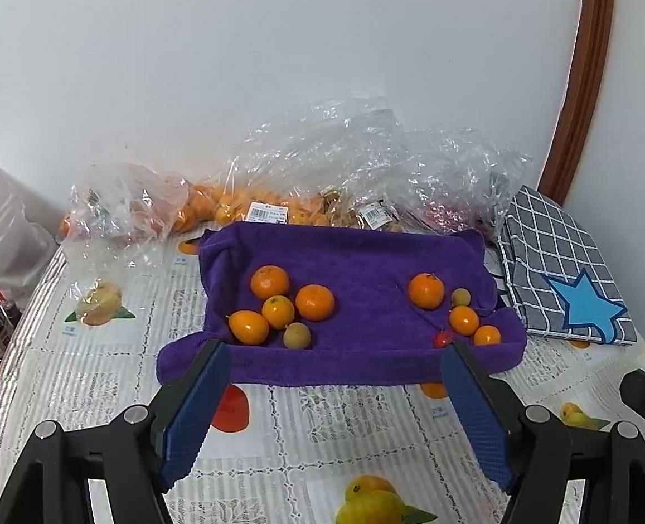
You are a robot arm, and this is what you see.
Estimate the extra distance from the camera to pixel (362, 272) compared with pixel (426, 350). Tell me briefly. The gap is 137 mm.
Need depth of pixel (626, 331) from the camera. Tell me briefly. It's roughly 353 mm from the lens.
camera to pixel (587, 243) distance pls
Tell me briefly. 501 mm.
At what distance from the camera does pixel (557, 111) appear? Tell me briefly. Roughly 595 mm.
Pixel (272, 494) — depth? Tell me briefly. 213 mm.
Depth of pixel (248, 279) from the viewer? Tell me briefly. About 401 mm from the camera.
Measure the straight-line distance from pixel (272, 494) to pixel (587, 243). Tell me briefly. The distance is about 640 mm.
